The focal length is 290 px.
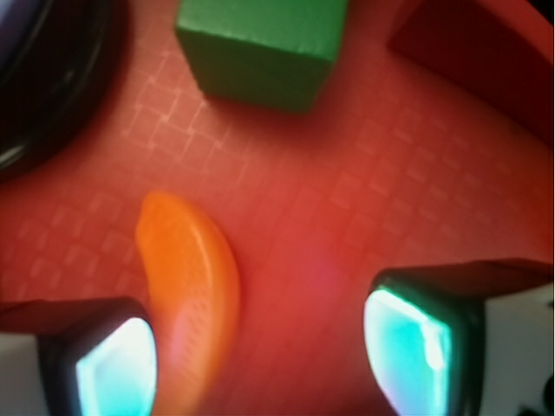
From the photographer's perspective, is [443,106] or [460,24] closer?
[460,24]

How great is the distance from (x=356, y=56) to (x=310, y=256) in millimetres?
58

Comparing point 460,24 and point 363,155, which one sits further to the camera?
point 363,155

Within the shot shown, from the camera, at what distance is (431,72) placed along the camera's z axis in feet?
0.260

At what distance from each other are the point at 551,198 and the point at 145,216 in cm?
12.2

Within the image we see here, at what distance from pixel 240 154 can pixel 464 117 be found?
67 millimetres

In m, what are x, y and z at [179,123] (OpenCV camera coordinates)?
(-0.023, -0.024, 0.077)

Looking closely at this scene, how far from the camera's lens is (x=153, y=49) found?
0.077m

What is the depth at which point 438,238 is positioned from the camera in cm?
8.0

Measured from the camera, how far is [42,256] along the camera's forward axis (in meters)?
0.076

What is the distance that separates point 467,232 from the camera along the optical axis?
80mm

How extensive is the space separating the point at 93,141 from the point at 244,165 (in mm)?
42

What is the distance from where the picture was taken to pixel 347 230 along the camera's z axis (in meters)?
0.079

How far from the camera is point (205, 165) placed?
77 millimetres

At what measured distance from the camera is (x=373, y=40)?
7.9 cm

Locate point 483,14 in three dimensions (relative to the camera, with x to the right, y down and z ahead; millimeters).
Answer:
(46, -42, 53)

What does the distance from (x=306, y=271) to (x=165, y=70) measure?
0.068 m

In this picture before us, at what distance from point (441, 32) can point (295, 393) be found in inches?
3.98

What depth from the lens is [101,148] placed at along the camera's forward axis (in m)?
0.077

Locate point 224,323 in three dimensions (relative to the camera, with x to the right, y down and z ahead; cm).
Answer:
(-0.9, 2.6, 6.6)
